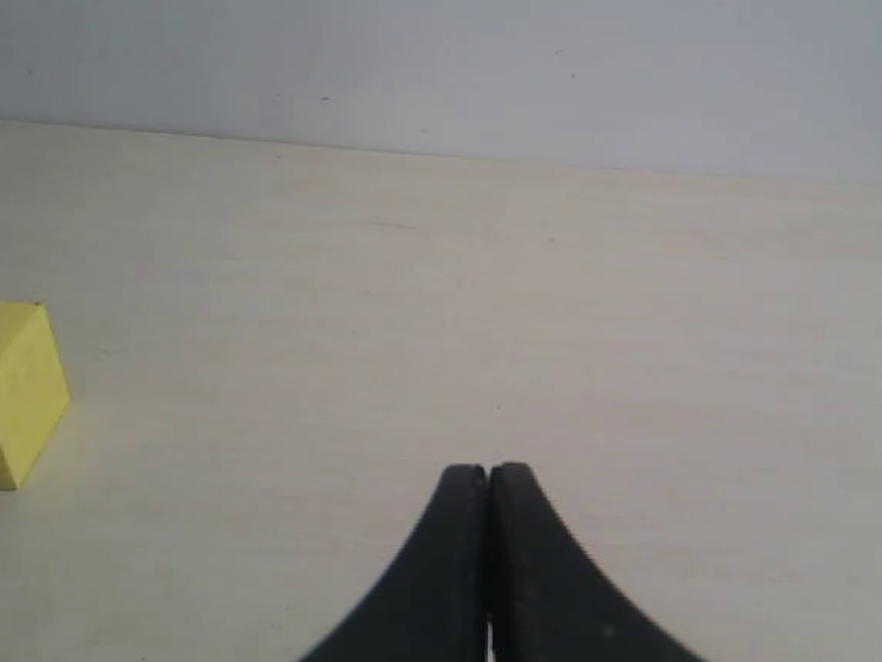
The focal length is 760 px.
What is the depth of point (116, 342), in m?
0.40
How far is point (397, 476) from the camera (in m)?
0.34
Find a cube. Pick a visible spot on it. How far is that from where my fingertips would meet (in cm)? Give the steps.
Where the fingertips would meet: pixel (488, 523), depth ~ 12.0 cm
Cube: pixel (17, 390), depth ~ 30.9 cm
Forward = object depth - fingertip depth = 30.9 - 12.0 = 18.9 cm
Right of the fingertips ~ -18.8 cm
Down from the fingertips ~ -0.1 cm
Straight-line distance = sqrt(forward**2 + right**2 + down**2) = sqrt(18.9**2 + (-18.8)**2 + (-0.1)**2) = 26.7 cm
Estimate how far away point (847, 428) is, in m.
0.40
